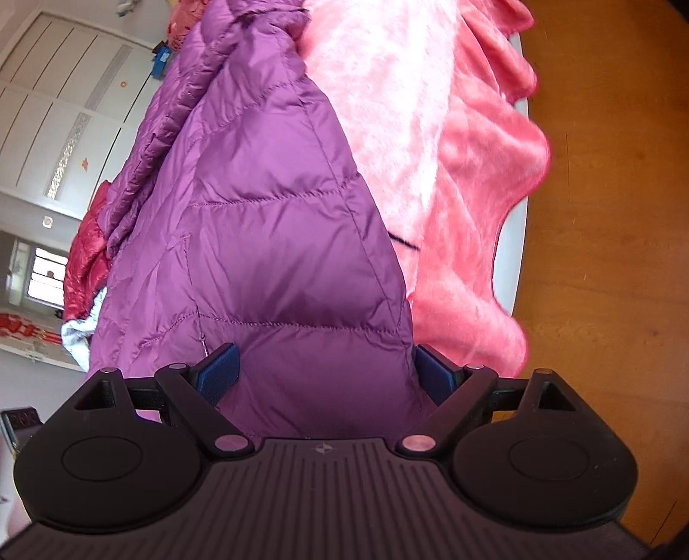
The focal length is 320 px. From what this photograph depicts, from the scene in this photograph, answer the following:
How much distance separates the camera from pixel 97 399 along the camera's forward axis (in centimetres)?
6.7

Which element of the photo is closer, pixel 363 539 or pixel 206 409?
pixel 363 539

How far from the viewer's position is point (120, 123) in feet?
6.201

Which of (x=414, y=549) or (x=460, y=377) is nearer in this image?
(x=414, y=549)

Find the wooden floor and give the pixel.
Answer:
[603,215]

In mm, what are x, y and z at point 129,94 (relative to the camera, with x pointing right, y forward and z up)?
(-1717, 1872, 1535)

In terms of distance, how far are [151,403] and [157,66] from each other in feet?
9.297

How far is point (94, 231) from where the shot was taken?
1.757 ft

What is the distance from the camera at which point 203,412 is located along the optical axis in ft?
0.220

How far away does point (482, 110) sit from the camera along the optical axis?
18.1 centimetres

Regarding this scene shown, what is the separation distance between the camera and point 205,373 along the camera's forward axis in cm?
9.5

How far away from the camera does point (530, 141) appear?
0.199 meters

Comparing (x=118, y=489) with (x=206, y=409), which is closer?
(x=118, y=489)

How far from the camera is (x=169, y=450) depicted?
0.164ft

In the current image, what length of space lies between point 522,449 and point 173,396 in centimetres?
8.3

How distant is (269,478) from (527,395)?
0.218 feet

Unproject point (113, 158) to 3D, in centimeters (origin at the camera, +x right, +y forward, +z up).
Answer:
(-177.4, 192.3, 96.4)

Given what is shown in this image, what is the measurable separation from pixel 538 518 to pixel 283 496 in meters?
0.045
